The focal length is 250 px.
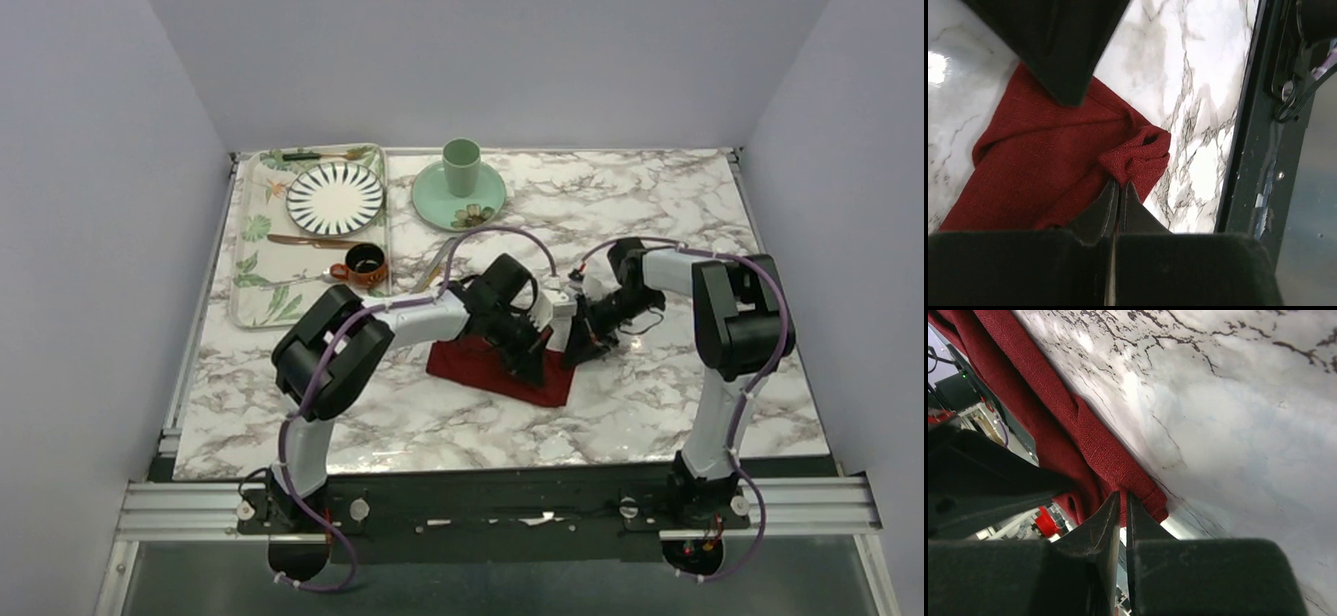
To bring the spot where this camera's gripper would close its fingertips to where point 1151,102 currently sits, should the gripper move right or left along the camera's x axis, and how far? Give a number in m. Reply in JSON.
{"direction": "right", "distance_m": 0.019}

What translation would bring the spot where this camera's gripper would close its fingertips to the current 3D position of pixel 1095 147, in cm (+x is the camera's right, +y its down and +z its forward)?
(-1.8, -2.4, 1.0)

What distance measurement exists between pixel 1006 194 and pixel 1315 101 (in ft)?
1.267

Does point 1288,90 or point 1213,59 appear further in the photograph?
point 1288,90

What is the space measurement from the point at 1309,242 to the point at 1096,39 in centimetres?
43.6

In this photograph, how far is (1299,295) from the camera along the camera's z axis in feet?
1.258

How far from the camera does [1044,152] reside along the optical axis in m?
0.142

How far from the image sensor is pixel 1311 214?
1.229 ft

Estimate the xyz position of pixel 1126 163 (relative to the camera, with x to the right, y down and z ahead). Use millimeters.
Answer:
(-4, 4, 144)

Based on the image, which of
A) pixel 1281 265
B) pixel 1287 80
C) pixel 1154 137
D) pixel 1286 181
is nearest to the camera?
pixel 1154 137

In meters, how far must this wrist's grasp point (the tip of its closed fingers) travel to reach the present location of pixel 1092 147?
0.033

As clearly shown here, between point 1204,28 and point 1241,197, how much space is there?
0.176m

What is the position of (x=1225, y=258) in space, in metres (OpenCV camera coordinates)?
(0.012, 0.013, 0.032)

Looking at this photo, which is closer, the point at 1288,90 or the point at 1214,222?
the point at 1214,222

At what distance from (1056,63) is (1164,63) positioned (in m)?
0.103

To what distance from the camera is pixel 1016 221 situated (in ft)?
0.445

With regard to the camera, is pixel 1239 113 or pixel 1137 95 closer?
pixel 1137 95

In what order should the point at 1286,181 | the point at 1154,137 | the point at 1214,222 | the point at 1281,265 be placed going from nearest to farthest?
1. the point at 1154,137
2. the point at 1214,222
3. the point at 1286,181
4. the point at 1281,265

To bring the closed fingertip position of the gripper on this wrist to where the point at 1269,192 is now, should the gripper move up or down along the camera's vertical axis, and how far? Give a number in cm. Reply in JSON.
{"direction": "down", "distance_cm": 2.5}

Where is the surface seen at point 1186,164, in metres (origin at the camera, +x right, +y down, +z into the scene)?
(0.045, 0.007, 0.218)

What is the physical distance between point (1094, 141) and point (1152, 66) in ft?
0.245

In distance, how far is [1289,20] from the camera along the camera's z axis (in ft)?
0.875

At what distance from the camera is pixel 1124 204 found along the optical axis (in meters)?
0.104

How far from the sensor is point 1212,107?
0.747 ft

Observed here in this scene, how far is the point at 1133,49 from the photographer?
175 mm

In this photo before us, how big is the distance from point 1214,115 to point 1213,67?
0.141 feet

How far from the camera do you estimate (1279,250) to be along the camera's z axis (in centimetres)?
32.9
